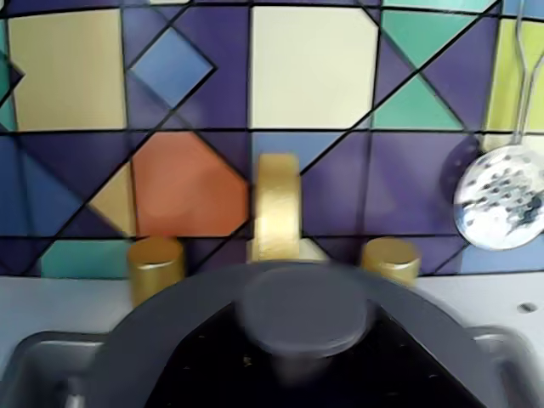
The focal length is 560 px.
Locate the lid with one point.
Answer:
(302, 319)

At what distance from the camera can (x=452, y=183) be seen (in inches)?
11.97

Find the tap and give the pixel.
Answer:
[275,209]

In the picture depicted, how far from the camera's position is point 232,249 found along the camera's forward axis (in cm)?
31.6

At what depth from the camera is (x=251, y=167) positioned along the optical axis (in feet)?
0.97
